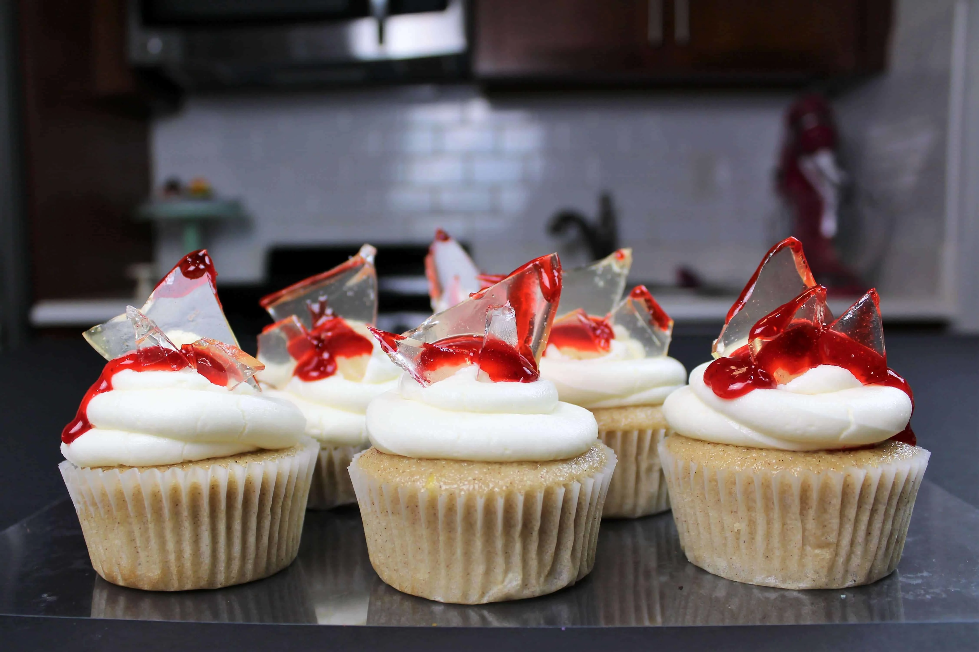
Looking at this photo, what's the depth of the white frosting swirl at pixel (x=792, y=412)? Give it in inches. Answer in JSON. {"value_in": 11.9}
How far into the scene is the fluted cupcake wrapper at pixel (x=794, y=520), counting from the camera? Give it in inches. Answer in JSON. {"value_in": 12.2}
How wide is the cupcake at pixel (x=794, y=440), so I know how far to open the claw? Give it in inches. Answer in JSON. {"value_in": 2.6}
Set the gripper width for the vanilla cupcake at pixel (x=482, y=454): how wide is it? Give it in inches. Answer in JSON. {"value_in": 2.6}
What's the overall length of the broken sugar glass piece at pixel (x=471, y=325)? Give it in inches. Answer in JSON. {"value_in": 1.9}
